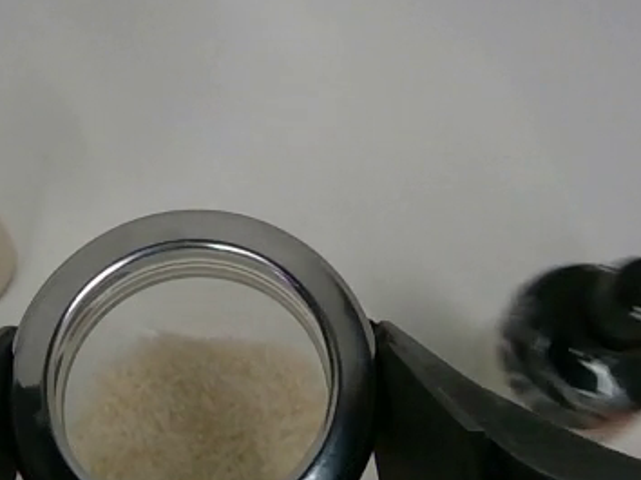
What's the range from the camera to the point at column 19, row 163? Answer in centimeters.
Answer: Roughly 39.9 centimeters.
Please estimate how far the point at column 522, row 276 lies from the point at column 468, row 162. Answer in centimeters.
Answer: 7.5 centimeters or so.
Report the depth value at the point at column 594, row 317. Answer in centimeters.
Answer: Maybe 24.2 centimeters.
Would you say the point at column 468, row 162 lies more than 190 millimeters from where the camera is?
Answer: Yes
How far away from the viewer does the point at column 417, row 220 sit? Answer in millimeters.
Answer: Around 402 millimeters.
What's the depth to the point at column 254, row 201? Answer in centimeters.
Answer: 39.9 centimeters, roughly.
